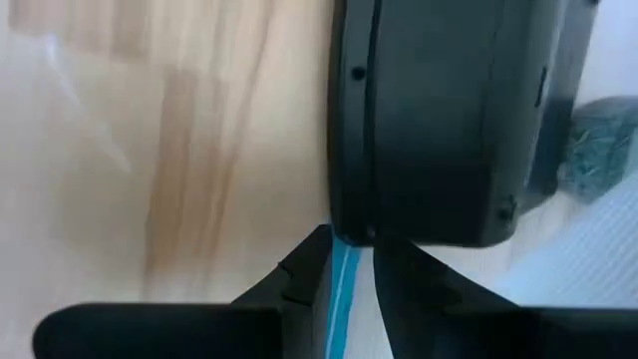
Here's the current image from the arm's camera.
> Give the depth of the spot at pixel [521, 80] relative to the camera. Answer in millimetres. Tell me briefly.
Roughly 99 mm.
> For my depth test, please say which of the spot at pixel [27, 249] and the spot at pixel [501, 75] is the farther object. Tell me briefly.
The spot at pixel [501, 75], I'd say.
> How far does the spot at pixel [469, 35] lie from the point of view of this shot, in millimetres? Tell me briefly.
That's 98 mm.
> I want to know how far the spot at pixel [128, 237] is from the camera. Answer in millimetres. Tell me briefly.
90 mm or so.
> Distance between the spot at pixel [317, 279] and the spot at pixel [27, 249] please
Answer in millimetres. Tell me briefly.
The distance is about 72 mm.
